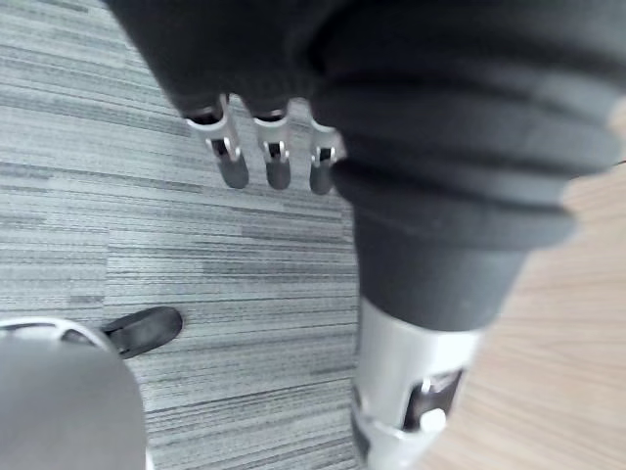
Find the depth of pixel (392, 346). Answer: 6.5 centimetres.
Measured from the camera, is pixel (323, 205) farther than pixel (365, 213)? Answer: Yes.
For my depth test, please say which of pixel (25, 440) and pixel (443, 350) is the farther object. Answer: Pixel (25, 440).
Judging from the image, how far is pixel (365, 213) from pixel (323, 205)? Answer: 64.7 centimetres.
Check if pixel (229, 91) is closer to camera than pixel (270, 322). Answer: Yes.
How distant is pixel (25, 440) from pixel (270, 322)? Answer: 46.3 centimetres.
What's the distance between pixel (443, 350) and pixel (229, 91)? Answer: 7.0 centimetres.
